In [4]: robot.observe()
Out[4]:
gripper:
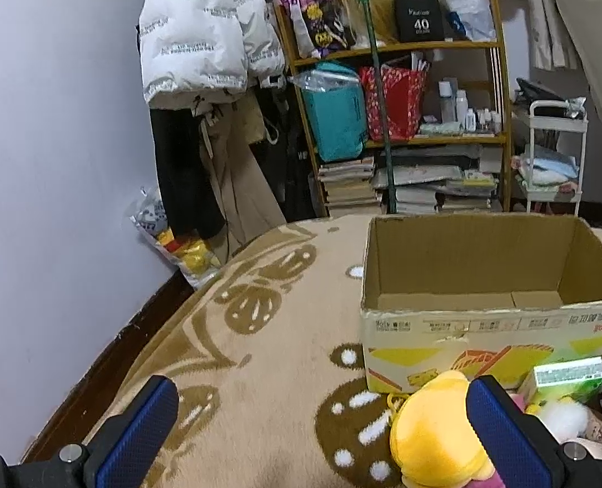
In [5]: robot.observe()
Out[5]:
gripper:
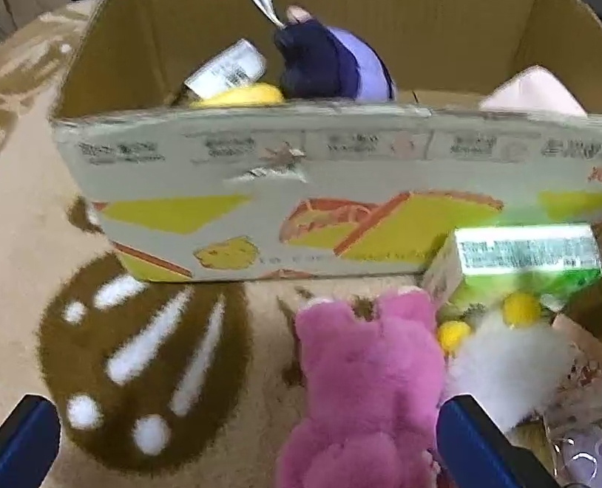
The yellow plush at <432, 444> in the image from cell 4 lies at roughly 0.194 m from the camera.
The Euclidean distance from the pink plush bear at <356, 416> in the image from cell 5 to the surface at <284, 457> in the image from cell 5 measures 0.035 m.
